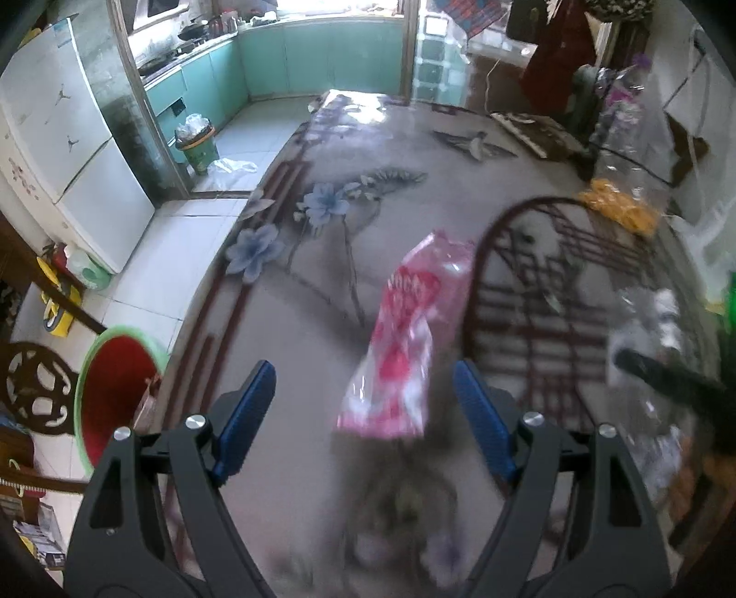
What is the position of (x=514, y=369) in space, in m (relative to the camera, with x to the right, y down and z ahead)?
(0.117, 0.064, 0.195)

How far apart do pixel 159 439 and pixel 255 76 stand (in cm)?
279.3

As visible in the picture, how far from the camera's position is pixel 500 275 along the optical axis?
9.39 inches

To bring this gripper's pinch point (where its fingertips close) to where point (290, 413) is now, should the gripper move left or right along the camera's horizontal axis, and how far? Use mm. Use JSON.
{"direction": "left", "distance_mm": 53}

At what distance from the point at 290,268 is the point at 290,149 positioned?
19.5cm

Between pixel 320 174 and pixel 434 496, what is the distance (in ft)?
1.085

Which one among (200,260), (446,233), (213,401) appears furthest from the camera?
(200,260)

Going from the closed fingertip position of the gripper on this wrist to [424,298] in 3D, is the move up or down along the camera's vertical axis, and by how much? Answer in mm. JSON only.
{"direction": "up", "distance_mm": 28}

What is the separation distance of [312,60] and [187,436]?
2578mm

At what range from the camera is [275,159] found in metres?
0.325

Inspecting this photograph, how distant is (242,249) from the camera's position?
25.2cm

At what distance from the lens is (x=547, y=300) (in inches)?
8.88

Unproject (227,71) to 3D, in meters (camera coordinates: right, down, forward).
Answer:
(-1.121, -1.757, 1.570)

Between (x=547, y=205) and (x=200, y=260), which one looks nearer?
(x=547, y=205)

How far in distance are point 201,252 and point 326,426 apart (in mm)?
1292

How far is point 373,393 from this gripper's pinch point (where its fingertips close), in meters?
0.047

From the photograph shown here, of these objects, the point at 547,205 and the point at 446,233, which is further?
the point at 547,205

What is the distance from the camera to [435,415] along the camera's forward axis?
18.0 centimetres

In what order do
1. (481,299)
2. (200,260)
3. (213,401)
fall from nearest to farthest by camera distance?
(213,401) → (481,299) → (200,260)

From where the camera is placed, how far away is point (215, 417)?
0.075 m

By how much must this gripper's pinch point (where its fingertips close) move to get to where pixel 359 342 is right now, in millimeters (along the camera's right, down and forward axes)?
(-5, 6, 78)

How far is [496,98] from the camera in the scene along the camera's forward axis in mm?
715

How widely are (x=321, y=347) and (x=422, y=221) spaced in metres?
0.153

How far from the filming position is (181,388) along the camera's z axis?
0.184m

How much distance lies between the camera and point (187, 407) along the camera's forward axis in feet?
0.580

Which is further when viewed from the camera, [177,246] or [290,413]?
[177,246]

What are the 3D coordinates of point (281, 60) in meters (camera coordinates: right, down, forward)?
(-0.713, -1.921, 1.721)
